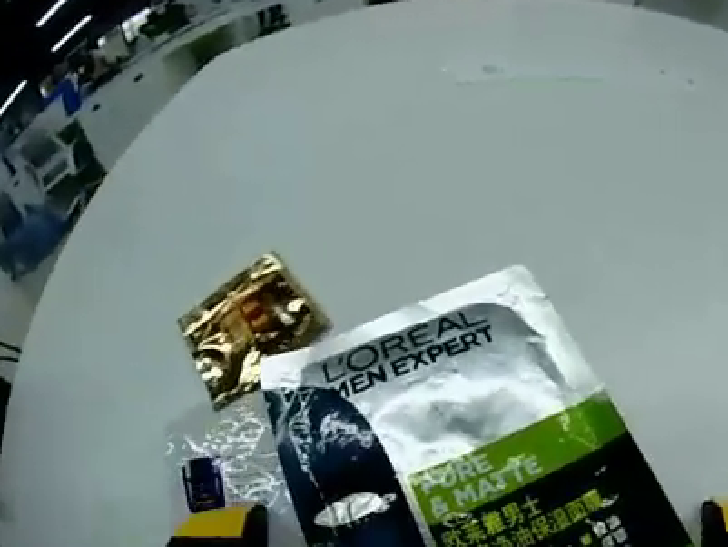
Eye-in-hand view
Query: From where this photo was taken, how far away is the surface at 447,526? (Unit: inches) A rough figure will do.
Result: 4
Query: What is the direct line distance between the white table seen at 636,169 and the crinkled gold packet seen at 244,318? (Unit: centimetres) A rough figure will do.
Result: 23
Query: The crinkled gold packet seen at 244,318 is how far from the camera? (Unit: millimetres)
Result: 180
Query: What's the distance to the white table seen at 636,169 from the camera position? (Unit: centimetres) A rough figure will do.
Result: 18
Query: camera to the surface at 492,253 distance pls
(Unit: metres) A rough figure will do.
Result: 0.17
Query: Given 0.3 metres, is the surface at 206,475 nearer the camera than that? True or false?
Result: true
